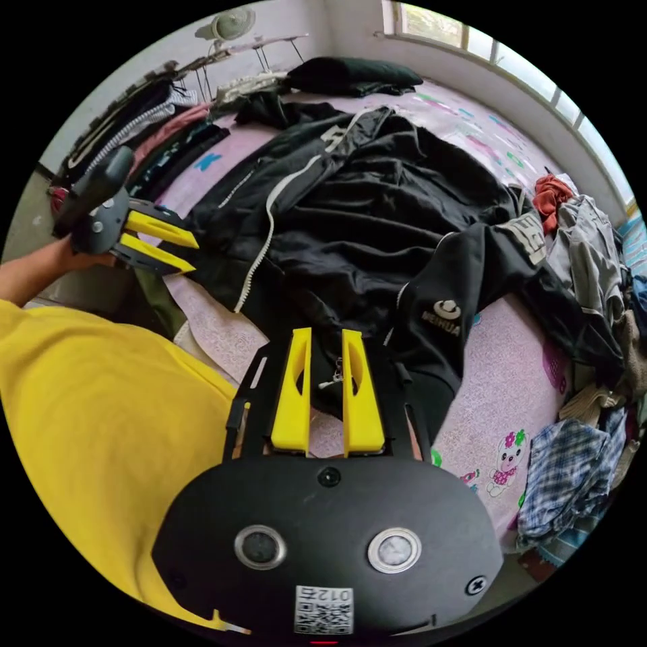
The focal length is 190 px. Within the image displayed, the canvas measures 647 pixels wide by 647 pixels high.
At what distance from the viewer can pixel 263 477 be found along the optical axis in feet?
0.138

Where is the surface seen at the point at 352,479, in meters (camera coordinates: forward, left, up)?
(0.042, -0.007, -0.042)

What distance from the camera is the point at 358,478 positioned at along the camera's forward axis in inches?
1.67

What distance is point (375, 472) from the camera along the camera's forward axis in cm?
4.4

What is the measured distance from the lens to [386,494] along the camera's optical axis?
38mm

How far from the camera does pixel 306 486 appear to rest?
0.041 meters

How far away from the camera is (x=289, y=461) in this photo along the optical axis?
47 mm

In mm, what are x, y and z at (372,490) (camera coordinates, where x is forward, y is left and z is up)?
(40, -13, -44)

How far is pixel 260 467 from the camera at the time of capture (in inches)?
1.75

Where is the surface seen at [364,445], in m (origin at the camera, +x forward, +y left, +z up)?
(0.058, -0.013, -0.040)

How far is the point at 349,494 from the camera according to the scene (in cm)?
3.9

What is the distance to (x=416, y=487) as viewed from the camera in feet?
0.127
